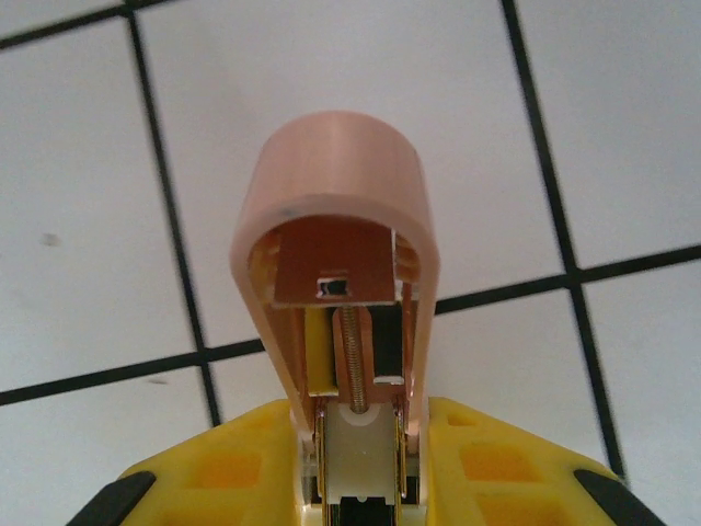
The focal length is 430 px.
Q1. Quick one: depth of the spring @ (351,351)? Tell me briefly.
A1. The camera is separated from the spring @ (351,351) by 0.078m.

Q2. What's the z-distance of the stapler @ (334,164) from the camera? Use a full sentence.
A2. The distance from the camera to the stapler @ (334,164) comes out to 0.050m.

Q3. What is the depth value of the spot at pixel (65,345)? Use a full sentence.
A3. The camera sees the spot at pixel (65,345) at a depth of 0.122m.

Q4. What distance separates the spot at pixel (90,399) from the camera? Use a full sentence.
A4. The distance from the camera to the spot at pixel (90,399) is 0.121m.

Q5. Distance of the spot at pixel (148,344) from the lens? Tell me briefly.
A5. The depth of the spot at pixel (148,344) is 0.120m.

Q6. Can you tell how far the spot at pixel (346,364) is from the camera? Use a full sentence.
A6. From the lens, the spot at pixel (346,364) is about 0.080m away.

Q7. What is the distance between the camera and the spot at pixel (676,510)? Tell me briefly.
A7. The depth of the spot at pixel (676,510) is 0.106m.

